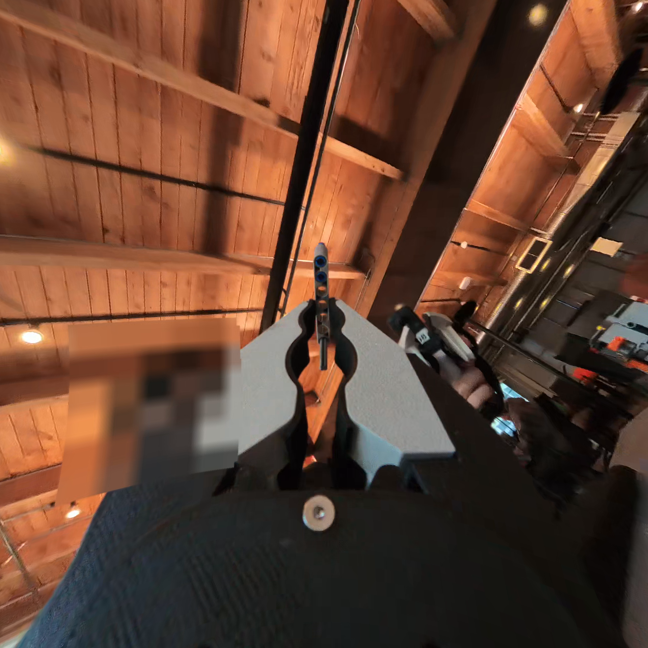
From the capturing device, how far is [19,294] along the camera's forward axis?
2.011 m

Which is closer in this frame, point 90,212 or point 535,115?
point 90,212

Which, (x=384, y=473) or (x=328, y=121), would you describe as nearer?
(x=384, y=473)

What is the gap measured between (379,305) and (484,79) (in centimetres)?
244.7

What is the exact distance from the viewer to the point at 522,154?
4.696 m

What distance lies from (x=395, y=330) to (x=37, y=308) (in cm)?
287.9

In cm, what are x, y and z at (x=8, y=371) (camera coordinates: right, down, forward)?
(-258.5, 39.2, 223.0)

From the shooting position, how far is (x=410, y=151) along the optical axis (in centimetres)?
311.3

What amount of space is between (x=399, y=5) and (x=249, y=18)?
4.802 feet

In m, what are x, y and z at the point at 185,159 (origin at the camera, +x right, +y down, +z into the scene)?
(-1.088, -1.295, 2.140)

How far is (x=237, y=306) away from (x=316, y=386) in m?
2.409

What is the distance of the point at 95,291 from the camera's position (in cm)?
227.2

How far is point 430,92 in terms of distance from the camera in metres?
2.874

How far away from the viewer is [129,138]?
189.7cm

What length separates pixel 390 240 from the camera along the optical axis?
3.441 metres

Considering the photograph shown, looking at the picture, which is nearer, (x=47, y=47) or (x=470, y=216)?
(x=47, y=47)

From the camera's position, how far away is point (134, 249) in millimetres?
2212
